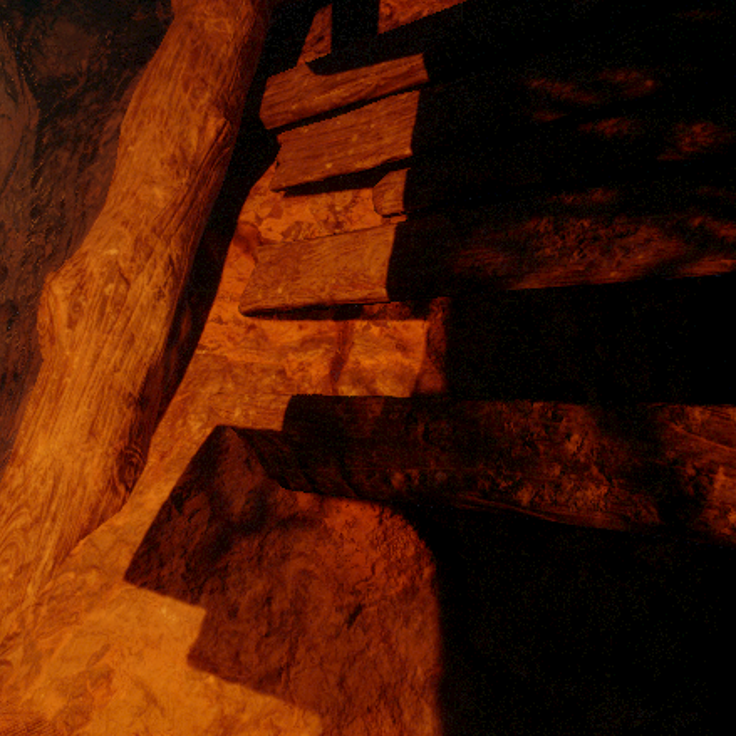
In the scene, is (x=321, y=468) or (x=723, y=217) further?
(x=321, y=468)

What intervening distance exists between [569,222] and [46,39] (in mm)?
4027

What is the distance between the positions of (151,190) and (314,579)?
128 centimetres

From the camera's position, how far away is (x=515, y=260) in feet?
4.31

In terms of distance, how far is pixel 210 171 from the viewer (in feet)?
5.96

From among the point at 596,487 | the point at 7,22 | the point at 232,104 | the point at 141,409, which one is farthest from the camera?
the point at 7,22

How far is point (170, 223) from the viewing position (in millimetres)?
1680

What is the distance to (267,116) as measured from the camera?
79.1 inches

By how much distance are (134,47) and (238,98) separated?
7.55 feet

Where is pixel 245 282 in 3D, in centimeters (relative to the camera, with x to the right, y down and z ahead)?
(-43, -31, 184)

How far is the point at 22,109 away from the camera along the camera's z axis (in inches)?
155

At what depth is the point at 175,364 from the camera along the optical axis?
5.63 feet

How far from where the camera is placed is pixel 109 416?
4.85 ft

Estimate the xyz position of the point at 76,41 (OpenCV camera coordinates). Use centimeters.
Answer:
(-207, -232, 354)

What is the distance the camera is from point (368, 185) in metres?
1.88

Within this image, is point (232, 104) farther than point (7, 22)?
No

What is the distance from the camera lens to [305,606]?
4.25 ft

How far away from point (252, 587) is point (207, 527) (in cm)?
19

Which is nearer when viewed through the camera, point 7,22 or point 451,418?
point 451,418

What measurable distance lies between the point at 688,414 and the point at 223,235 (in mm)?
1580

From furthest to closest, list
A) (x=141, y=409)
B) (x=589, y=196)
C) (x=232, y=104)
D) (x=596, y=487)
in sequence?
(x=232, y=104), (x=141, y=409), (x=589, y=196), (x=596, y=487)

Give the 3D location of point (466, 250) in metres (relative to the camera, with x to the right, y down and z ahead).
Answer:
(0.25, -0.31, 1.39)

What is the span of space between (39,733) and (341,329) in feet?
3.90
